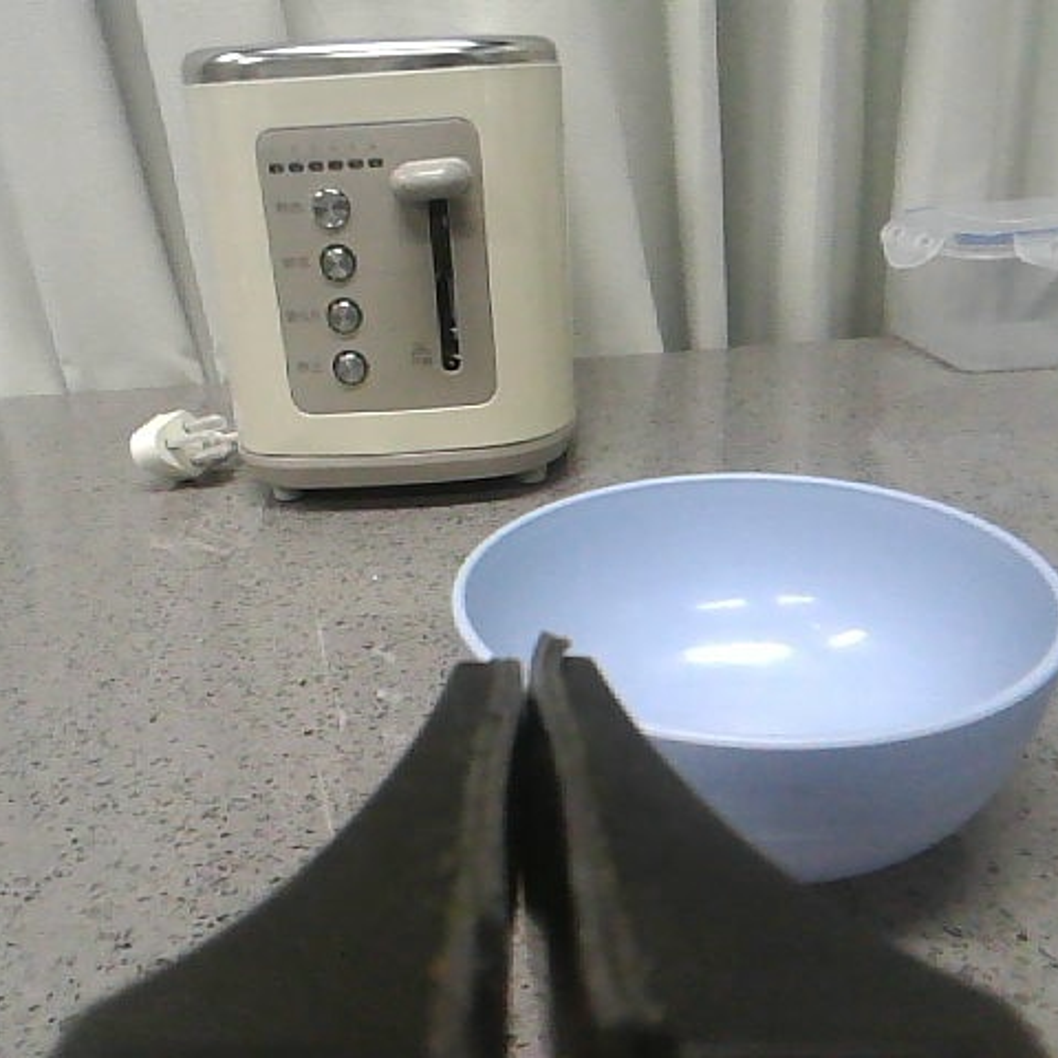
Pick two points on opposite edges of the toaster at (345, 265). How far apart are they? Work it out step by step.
Real size ≈ 14.1 cm
Edges: (213, 274), (565, 252)
Apparent size = √((565 − 213)² + (274 − 252)²) = 353 px
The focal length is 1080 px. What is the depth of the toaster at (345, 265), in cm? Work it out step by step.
Depth = focal length × real size ÷ apparent size = 1080 × 14.1 ÷ 353 = 43.1 cm
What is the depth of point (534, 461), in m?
0.457
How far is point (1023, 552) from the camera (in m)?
0.251
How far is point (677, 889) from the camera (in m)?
0.071
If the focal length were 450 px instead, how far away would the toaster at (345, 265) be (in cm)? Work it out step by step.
Depth = focal length × real size ÷ apparent size = 450 × 14.1 ÷ 353 = 18.0 cm
